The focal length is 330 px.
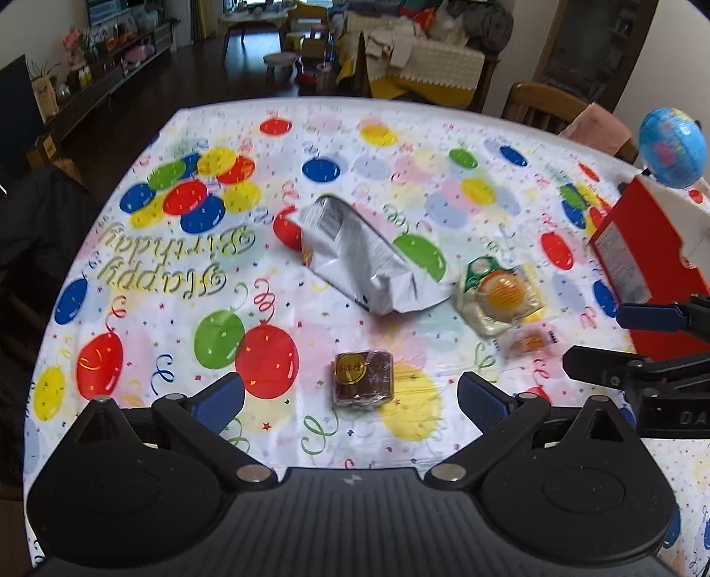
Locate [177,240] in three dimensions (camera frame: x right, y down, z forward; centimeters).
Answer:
(-15.0, -4.7, 25.5)

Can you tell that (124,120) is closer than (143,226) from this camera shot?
No

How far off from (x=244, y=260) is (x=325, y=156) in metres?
0.164

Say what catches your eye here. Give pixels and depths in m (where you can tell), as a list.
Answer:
- orange round snack (498, 295): 0.223 m
- blue globe (672, 148)
- silver bag (355, 257): 0.240 m
- small orange-red packet (530, 344): 0.229 m
- red box (638, 253)
- brown wrapped cake (363, 378): 0.184 m

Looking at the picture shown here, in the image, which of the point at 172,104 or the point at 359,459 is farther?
the point at 172,104

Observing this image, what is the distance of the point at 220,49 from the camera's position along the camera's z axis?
2710 mm

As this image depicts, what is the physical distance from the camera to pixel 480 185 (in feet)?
1.134

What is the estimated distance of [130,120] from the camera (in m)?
1.740

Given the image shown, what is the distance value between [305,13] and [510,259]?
4.547 m

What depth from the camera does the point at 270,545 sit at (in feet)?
0.132

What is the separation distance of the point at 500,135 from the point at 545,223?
20.4cm

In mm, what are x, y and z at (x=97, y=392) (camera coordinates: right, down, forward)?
(-178, 67, 174)

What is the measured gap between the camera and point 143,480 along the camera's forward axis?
4.9 centimetres

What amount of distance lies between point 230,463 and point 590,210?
1.615 feet

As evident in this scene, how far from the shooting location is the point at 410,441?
18.9 cm

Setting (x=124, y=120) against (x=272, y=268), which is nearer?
(x=272, y=268)

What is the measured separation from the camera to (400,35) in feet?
4.560

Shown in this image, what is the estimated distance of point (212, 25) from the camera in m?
3.017
